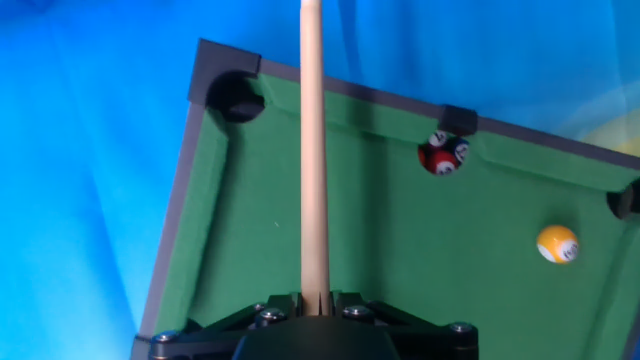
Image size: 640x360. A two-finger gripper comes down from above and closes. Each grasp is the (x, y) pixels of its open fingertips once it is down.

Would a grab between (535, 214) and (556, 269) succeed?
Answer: Yes

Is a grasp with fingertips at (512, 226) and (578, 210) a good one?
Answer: No

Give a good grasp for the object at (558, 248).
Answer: [[535, 269], [564, 210]]

